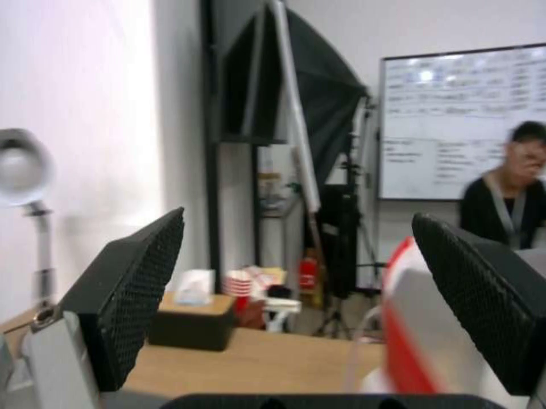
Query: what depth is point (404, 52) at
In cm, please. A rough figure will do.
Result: 233 cm
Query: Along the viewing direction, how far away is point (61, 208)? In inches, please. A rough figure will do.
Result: 35 in
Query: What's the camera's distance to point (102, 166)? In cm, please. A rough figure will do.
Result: 83 cm
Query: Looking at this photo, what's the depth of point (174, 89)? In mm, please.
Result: 845 mm
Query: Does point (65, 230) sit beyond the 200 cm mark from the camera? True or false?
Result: False
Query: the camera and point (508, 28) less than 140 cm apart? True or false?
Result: False
